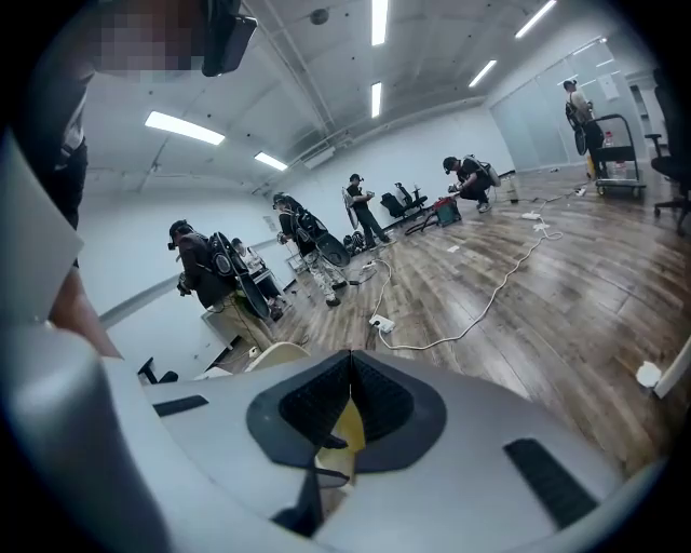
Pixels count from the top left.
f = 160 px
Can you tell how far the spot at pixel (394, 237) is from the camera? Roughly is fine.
3.7 metres
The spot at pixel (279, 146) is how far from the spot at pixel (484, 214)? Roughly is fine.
4.8 metres
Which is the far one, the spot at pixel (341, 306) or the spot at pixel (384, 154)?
the spot at pixel (384, 154)
